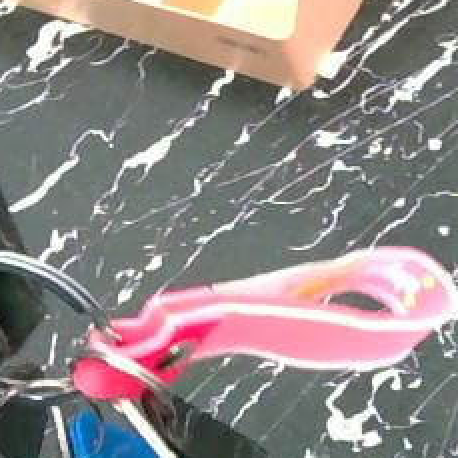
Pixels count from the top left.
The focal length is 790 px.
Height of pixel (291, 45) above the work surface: 3.4 cm
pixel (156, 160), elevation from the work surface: 0.0 cm
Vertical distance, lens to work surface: 33.1 cm
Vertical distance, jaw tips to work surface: 19.5 cm
